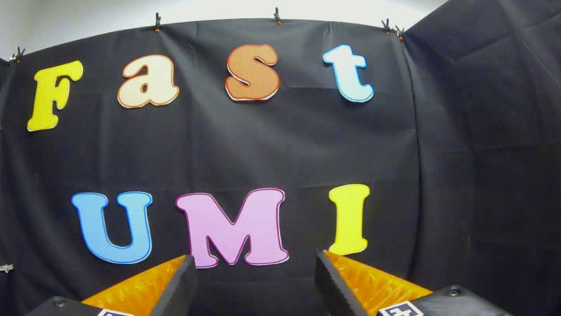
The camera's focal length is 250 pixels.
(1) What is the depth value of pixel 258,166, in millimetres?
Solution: Approximately 836 millimetres.
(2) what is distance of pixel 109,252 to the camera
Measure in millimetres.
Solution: Close to 702 millimetres.
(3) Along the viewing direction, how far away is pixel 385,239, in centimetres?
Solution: Depth: 88.0 centimetres.
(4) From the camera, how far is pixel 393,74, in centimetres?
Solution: Roughly 96.9 centimetres from the viewpoint.
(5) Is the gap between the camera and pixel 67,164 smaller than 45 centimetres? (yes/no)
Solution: No.
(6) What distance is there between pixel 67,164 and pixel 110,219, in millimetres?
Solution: approx 309 millimetres
